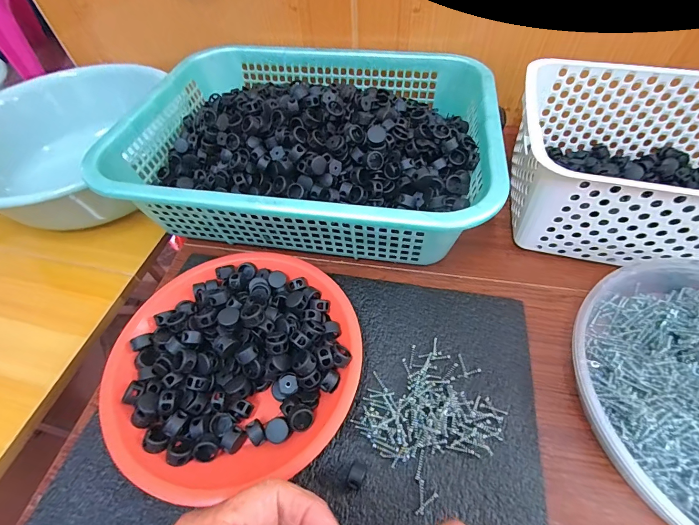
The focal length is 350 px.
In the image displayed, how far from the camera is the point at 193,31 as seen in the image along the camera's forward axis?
19.64 inches

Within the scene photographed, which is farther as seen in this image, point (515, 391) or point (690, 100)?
point (690, 100)

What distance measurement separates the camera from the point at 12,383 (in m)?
0.442

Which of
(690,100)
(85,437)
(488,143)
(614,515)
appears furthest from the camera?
(690,100)

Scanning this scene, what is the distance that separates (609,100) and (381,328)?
372 millimetres

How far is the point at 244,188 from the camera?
34.0 centimetres

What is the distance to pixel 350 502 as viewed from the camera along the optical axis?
237mm

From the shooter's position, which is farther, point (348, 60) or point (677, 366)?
point (348, 60)

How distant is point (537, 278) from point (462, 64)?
0.891ft

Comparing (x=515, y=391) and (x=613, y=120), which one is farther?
(x=613, y=120)

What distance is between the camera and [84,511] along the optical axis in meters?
0.236

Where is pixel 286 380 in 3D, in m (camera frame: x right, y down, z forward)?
(-0.047, 0.089, 0.261)

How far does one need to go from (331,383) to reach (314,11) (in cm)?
45.3

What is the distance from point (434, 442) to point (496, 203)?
7.28 inches

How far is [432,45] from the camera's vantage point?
1.471ft

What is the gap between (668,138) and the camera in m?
0.407

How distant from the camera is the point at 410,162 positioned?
0.335 meters

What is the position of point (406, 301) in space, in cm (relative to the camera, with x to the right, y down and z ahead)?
(5.3, 3.7, 32.8)

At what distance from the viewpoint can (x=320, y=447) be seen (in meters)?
0.234

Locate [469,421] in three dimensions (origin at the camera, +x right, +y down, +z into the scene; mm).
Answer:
(89, 118, 259)

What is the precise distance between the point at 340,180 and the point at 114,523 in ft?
1.000

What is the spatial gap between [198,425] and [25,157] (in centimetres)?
52.7

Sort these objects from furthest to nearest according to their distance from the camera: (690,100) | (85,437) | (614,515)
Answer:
(690,100), (85,437), (614,515)
